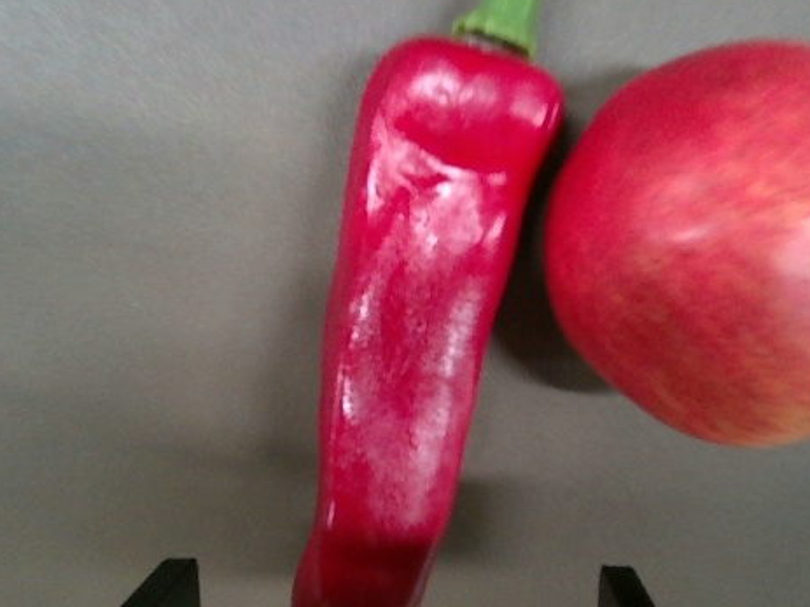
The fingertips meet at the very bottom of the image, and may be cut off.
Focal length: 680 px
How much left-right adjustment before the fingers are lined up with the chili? Maybe 0.4cm to the right.
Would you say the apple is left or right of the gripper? Right for the apple.
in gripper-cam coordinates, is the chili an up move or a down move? Up, in its own frame.
